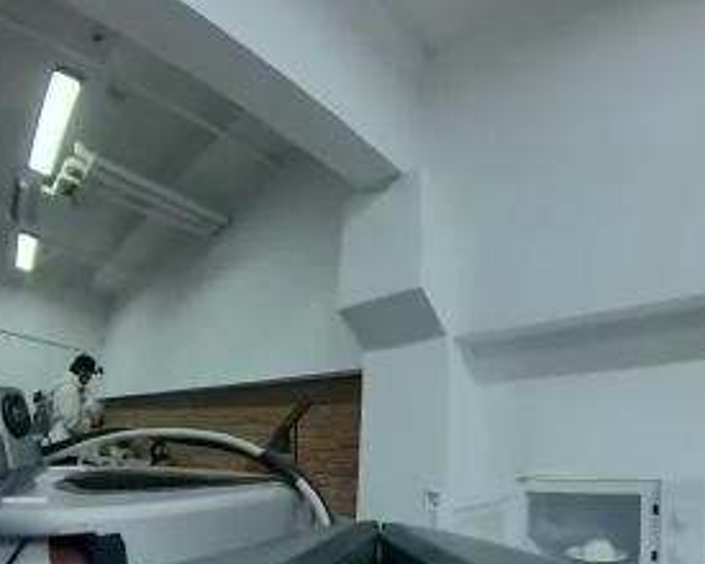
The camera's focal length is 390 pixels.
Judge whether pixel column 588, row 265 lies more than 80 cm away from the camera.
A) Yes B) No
A)
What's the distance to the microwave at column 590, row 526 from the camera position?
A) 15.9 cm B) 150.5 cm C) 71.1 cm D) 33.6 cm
C)
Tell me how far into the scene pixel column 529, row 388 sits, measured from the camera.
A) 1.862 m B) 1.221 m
B)
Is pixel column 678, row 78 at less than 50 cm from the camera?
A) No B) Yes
A)
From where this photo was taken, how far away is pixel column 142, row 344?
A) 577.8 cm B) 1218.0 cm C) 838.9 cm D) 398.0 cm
D)
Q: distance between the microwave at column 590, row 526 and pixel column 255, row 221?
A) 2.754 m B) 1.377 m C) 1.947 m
A)
